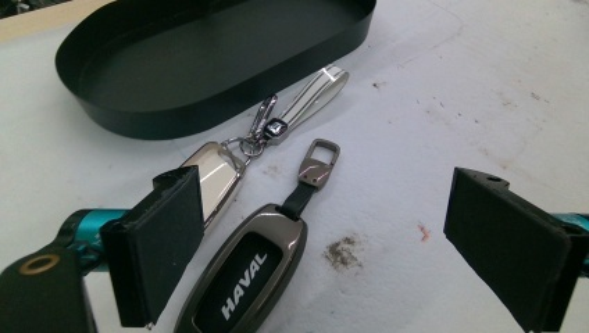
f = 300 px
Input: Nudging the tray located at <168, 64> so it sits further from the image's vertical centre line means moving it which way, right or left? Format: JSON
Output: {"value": "left"}
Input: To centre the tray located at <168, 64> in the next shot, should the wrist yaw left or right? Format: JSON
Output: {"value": "left"}
